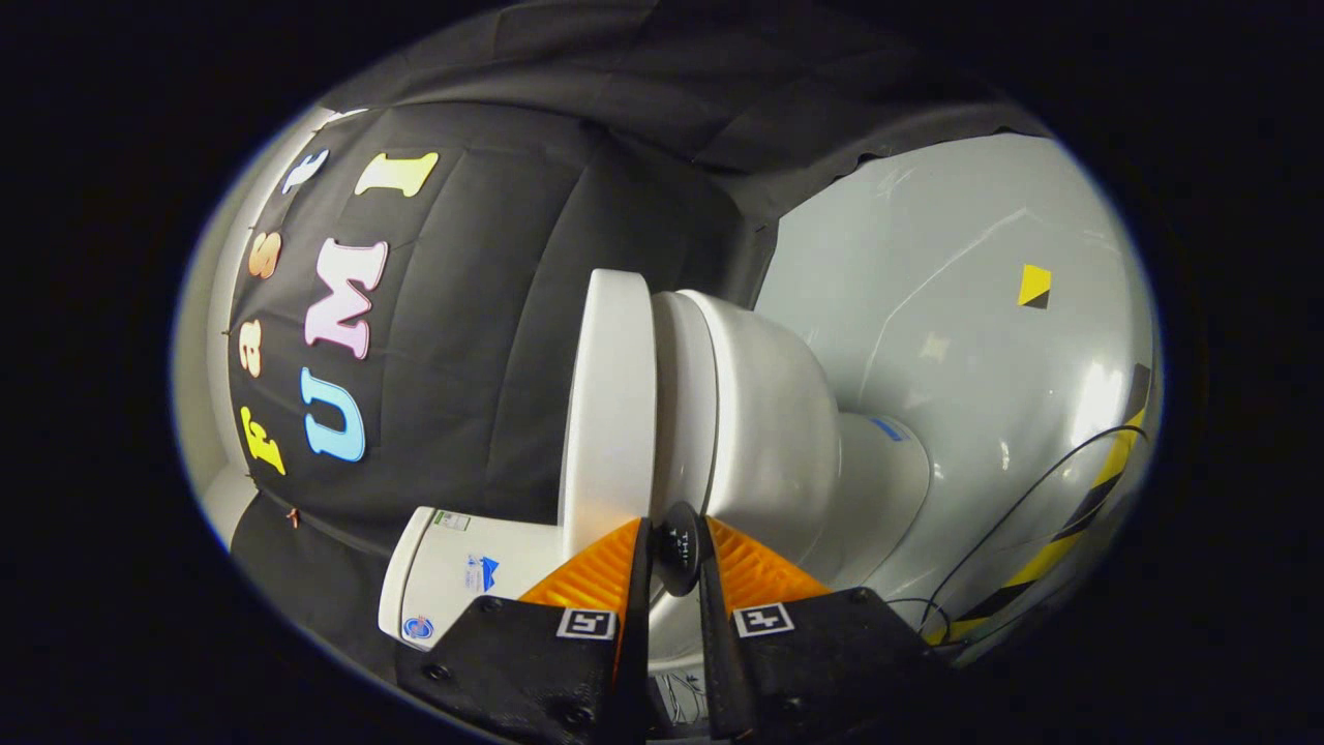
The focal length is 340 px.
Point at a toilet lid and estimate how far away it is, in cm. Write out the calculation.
Location: (613, 386)
Edges: (568, 412), (654, 419)
Apparent size = √((654 − 568)² + (419 − 412)²) = 86 px
True size ≈ 3.3 cm
Depth = focal length × true size / apparent size = 340 × 3.3 / 86 = 13.0 cm
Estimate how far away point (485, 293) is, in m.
0.65
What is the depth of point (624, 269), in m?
0.72
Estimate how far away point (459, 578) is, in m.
0.30
